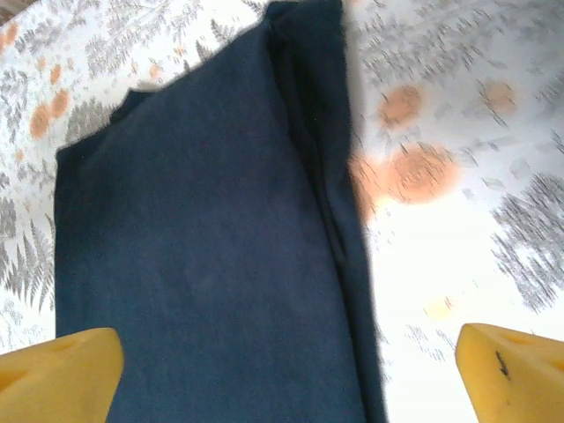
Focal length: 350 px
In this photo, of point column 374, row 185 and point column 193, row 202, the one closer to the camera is point column 374, row 185.
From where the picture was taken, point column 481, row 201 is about 160 mm away.
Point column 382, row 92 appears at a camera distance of 189 mm.
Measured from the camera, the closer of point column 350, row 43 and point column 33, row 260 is point column 350, row 43.
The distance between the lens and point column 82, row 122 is 336 mm.
